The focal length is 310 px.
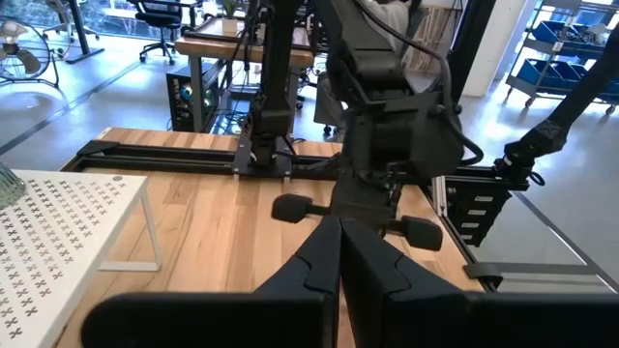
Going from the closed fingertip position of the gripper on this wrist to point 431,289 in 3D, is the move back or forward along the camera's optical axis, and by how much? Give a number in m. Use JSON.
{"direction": "back", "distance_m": 0.051}

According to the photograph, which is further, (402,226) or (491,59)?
(491,59)

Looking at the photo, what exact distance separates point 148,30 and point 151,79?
137.0 cm

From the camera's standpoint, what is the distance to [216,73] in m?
2.431

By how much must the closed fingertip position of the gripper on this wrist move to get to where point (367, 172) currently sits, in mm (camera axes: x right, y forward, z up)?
(44, 198, 24)

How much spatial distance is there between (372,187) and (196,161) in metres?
0.505

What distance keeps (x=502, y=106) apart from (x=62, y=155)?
499.5 centimetres

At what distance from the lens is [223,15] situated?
2.456 m

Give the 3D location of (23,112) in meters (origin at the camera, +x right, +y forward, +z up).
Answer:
(-2.482, 2.674, 0.561)

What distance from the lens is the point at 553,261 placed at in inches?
74.71

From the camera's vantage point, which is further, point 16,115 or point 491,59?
point 491,59

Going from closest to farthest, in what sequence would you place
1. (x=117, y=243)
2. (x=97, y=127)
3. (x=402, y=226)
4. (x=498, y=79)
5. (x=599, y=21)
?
1. (x=402, y=226)
2. (x=117, y=243)
3. (x=97, y=127)
4. (x=599, y=21)
5. (x=498, y=79)

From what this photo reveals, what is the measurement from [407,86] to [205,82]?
1951mm

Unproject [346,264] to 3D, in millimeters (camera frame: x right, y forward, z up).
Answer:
(10, 88, -24)

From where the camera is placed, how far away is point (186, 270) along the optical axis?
0.471 meters

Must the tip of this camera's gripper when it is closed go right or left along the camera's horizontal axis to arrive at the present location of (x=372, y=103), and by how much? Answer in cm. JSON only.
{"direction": "right", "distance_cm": 4.8}

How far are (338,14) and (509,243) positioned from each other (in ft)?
7.085

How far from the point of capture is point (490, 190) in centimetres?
76.7

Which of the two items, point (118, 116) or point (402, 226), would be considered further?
point (118, 116)

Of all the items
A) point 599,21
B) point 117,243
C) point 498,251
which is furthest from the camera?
point 599,21

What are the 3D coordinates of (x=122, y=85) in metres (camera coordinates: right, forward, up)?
(-2.083, 3.421, 1.014)

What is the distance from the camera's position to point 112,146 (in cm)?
69.5

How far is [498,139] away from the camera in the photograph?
10.775 feet

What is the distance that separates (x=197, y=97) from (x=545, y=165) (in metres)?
3.216

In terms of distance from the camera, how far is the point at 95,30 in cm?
446.6

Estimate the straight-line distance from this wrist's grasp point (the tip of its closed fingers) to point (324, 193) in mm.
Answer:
570

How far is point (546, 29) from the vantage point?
13.524 feet
